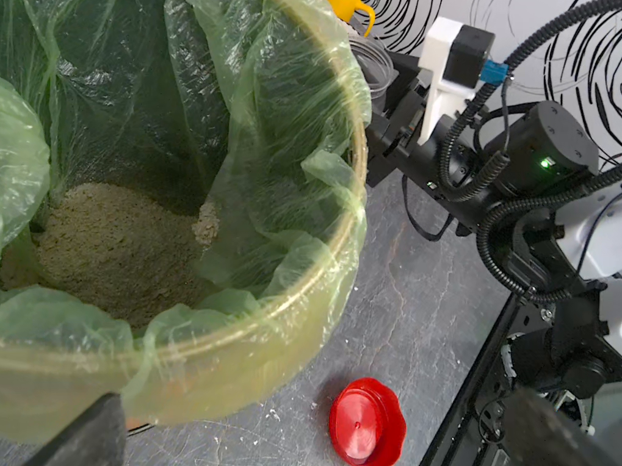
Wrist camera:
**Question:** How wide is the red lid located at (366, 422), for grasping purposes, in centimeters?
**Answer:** 7.5 centimetres.

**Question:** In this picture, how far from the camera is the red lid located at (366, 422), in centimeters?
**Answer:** 40.4 centimetres.

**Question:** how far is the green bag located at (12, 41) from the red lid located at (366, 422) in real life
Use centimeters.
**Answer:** 41.1 centimetres.

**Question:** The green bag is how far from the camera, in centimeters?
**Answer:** 23.0 centimetres.

